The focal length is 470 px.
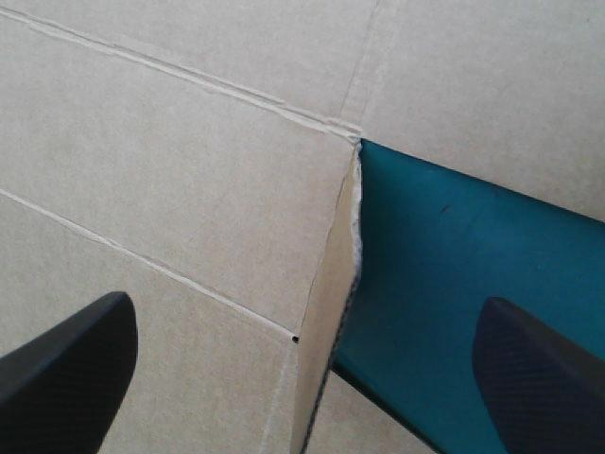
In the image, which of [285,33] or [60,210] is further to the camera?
[60,210]

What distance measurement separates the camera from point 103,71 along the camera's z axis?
0.23 meters

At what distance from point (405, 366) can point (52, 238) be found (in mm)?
210

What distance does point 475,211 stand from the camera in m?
0.17

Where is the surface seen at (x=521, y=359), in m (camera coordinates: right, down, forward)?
(0.047, 0.033, 0.100)

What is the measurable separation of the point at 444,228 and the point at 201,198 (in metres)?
0.11

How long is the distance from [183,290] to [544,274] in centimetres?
16.7

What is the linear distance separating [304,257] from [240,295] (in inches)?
1.71

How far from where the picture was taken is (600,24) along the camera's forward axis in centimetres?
13.9

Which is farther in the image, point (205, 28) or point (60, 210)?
point (60, 210)

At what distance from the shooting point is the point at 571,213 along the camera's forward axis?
0.16 meters

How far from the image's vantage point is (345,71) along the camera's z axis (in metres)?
0.17

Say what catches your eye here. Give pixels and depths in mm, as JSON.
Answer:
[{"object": "board", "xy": [188, 142], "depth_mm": 216}]

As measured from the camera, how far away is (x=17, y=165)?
271mm

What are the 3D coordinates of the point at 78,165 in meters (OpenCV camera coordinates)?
(-0.118, -0.021, 0.250)

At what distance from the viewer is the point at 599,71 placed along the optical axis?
142 mm

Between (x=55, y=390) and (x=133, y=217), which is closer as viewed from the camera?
(x=55, y=390)

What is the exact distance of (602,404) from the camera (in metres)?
0.07
